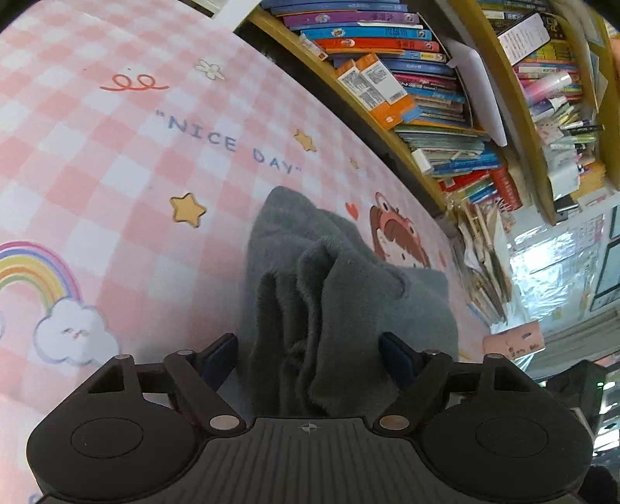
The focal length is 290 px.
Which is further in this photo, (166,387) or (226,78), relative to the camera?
(226,78)

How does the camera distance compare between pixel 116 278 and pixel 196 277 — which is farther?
pixel 196 277

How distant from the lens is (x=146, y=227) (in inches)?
5.78

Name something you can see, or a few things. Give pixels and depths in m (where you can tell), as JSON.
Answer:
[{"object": "garment", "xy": [333, 295]}, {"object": "pink checked mat", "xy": [116, 163], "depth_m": 0.142}, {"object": "crowded bookshelf", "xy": [407, 78], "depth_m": 0.446}]

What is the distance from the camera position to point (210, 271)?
0.558ft

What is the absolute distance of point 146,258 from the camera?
0.141 m

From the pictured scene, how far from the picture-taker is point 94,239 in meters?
0.120

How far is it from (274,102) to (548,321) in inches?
132.67

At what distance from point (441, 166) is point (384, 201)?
0.324 m

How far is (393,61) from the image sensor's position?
0.426m

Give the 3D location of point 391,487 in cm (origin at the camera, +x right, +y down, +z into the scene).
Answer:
(1.5, 4.0, 4.0)

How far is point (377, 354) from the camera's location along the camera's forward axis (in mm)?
130

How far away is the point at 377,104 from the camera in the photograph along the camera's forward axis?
17.89 inches

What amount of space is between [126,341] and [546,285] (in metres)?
2.391

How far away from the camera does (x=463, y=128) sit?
1.698ft

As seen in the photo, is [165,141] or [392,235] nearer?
[165,141]

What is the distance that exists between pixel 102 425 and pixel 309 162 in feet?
1.015

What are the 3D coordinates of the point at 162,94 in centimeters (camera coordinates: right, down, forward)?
(-12.3, -14.4, 18.6)
